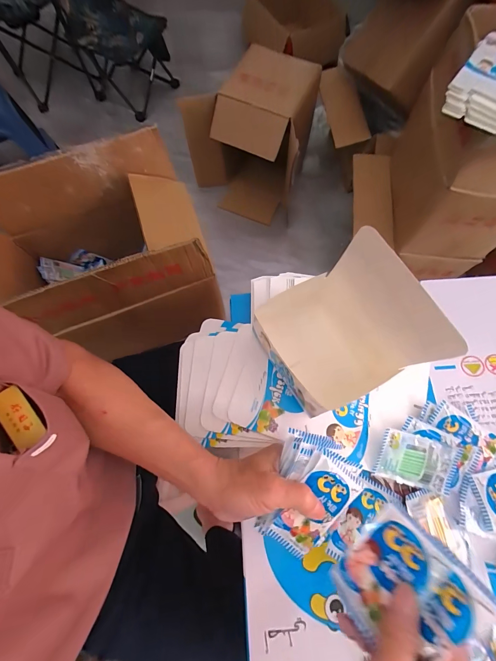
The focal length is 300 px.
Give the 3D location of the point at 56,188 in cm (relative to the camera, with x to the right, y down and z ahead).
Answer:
(-36.3, -26.9, 56.8)

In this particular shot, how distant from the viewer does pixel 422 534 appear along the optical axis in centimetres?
27.2

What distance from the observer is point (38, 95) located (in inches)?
54.67

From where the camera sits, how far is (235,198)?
51.45 inches

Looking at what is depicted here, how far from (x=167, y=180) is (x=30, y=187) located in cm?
25.5

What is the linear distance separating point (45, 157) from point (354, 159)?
0.945m

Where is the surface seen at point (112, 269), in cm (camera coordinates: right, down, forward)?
(-21.8, -9.8, 48.1)

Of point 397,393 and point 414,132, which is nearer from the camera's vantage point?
point 397,393

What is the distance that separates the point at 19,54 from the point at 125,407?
71.51 inches

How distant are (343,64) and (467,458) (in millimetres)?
1217

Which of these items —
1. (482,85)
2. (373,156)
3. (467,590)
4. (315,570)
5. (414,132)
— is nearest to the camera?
(467,590)

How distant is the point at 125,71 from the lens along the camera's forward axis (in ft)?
3.928

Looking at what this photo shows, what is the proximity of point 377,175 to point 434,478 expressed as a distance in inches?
39.69

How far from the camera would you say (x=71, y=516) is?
0.272 m

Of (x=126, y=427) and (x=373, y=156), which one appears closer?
(x=126, y=427)

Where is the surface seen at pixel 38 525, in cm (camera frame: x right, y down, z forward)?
(-16.5, 15.3, 23.5)

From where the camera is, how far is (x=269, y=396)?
1.329ft

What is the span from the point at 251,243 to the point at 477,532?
1090 millimetres

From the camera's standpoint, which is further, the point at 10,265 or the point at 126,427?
the point at 10,265

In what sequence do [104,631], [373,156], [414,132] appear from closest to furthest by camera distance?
[104,631] → [414,132] → [373,156]

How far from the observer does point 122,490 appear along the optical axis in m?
0.355

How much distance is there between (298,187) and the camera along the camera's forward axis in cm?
128.9

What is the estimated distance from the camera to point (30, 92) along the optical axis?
1.341m
